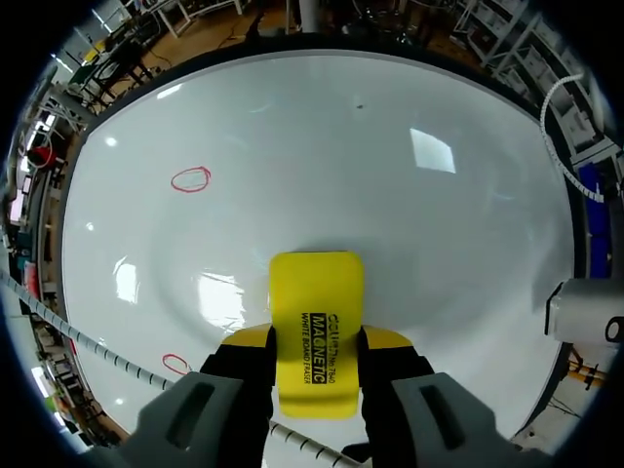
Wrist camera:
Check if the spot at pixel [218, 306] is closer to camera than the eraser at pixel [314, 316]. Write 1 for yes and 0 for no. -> 0
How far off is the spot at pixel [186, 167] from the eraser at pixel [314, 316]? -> Roughly 6.0 in
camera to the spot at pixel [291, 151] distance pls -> Roughly 5.4 in
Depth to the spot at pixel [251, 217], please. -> Roughly 5.3 in
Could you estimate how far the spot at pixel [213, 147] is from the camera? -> Roughly 5.6 in
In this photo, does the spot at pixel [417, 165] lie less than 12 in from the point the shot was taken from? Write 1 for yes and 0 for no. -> 1
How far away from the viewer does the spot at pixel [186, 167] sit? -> Roughly 5.5 in
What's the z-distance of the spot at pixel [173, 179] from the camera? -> Roughly 5.5 in
